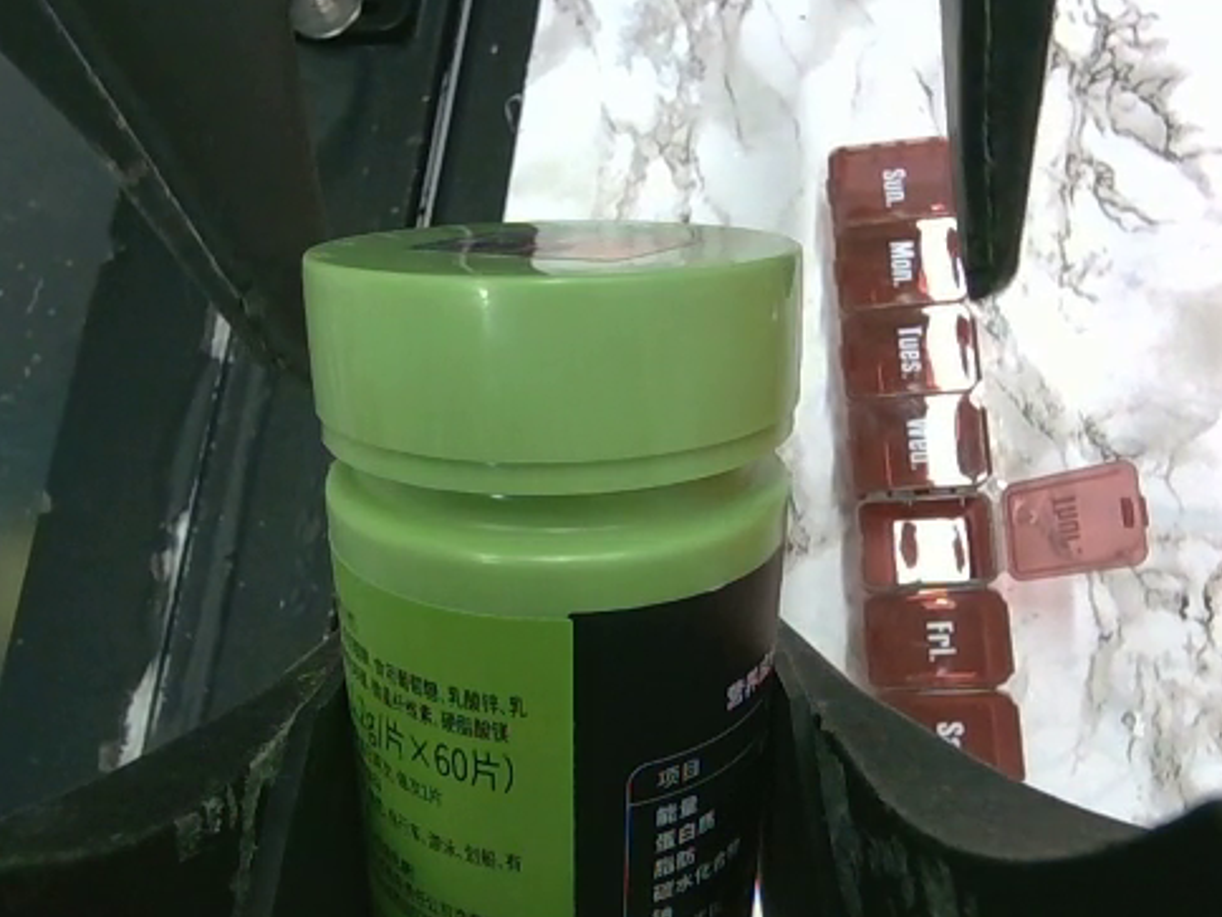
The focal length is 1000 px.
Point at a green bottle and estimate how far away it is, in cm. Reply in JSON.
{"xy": [556, 400], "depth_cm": 7.9}
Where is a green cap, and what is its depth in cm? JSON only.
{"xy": [521, 359], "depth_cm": 7.8}
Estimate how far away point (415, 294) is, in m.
0.08
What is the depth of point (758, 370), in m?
0.09
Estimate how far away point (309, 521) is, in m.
0.35
